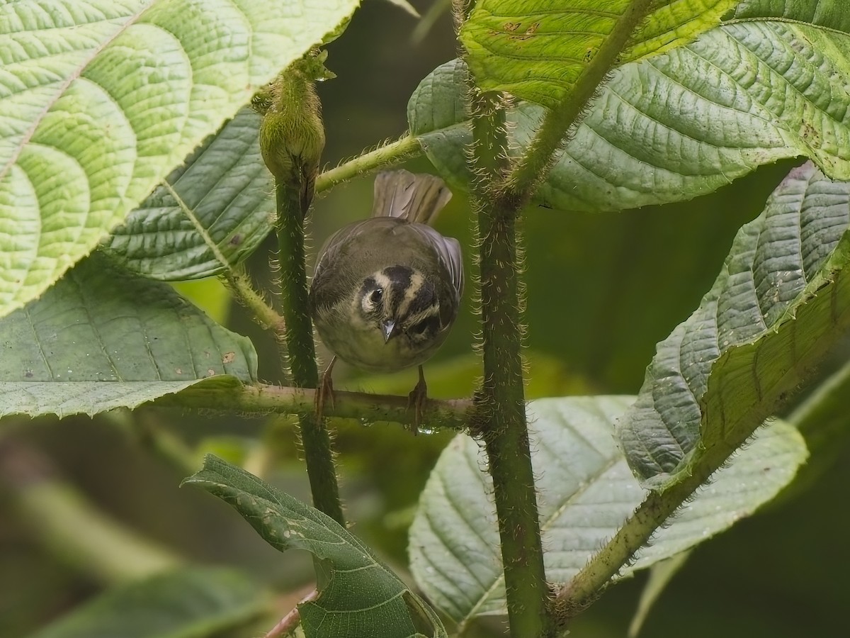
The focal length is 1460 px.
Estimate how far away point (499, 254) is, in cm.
34.2
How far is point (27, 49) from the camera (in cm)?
29.1
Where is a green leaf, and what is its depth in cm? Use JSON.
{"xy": [573, 502], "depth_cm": 45.8}
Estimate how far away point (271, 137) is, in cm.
33.5
